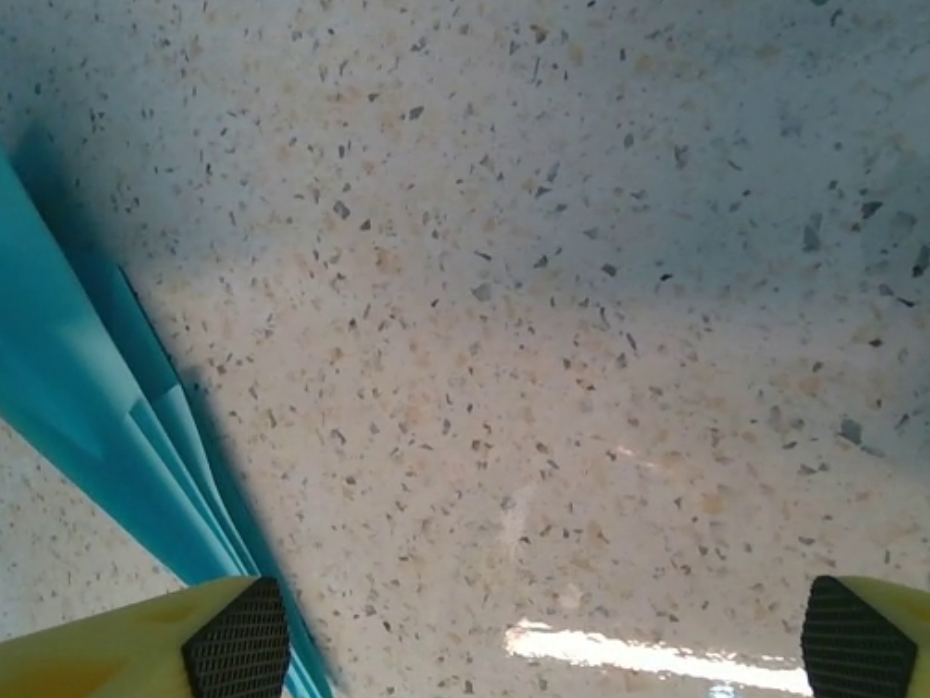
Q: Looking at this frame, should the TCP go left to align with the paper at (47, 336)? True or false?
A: True.
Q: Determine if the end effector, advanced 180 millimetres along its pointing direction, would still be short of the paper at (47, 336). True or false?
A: False.
